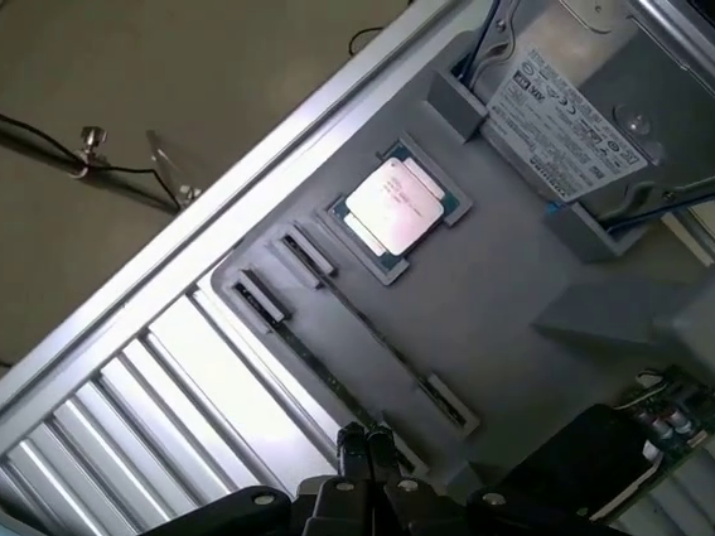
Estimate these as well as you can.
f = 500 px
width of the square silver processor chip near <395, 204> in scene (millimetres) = 42
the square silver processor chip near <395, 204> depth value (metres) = 0.263
